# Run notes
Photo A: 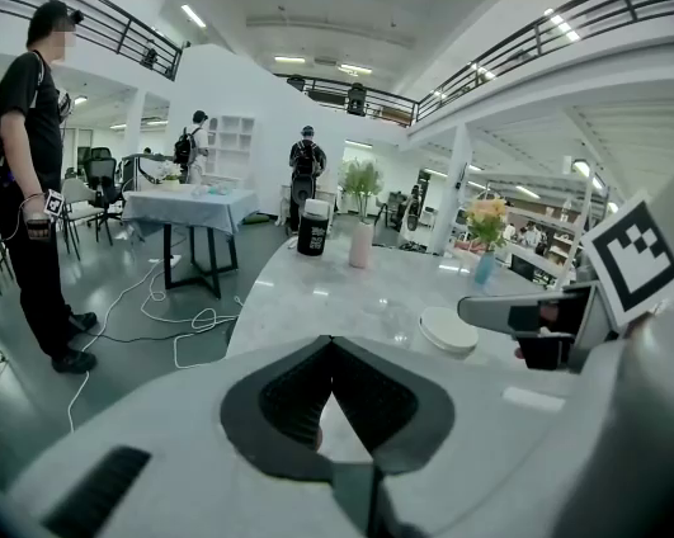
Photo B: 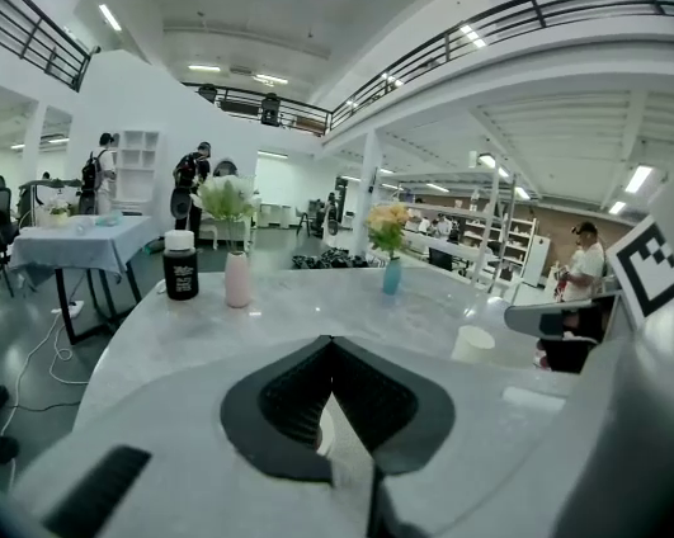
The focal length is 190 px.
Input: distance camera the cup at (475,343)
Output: 1.0 feet.
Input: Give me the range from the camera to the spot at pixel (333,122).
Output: 13.6 feet.
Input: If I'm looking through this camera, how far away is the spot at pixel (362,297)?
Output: 1.9 feet.
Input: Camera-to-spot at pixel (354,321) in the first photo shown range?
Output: 1.1 feet.
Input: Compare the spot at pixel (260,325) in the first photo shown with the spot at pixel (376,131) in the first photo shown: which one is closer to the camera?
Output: The spot at pixel (260,325) in the first photo shown.
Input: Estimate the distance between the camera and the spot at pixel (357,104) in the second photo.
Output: 10.8 feet.
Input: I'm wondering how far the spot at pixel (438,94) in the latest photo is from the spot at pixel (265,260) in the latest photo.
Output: 10.6 feet.
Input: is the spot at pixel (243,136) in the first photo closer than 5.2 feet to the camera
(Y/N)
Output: N.
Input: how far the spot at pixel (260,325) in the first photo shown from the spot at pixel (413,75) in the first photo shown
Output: 21.1 feet.
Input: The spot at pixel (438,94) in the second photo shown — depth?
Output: 5.0 feet.
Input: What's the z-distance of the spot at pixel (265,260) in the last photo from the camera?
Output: 9.3 feet.
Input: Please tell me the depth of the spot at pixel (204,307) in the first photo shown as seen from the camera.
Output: 4.0 feet.
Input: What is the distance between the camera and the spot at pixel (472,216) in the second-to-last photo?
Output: 1.8 feet.
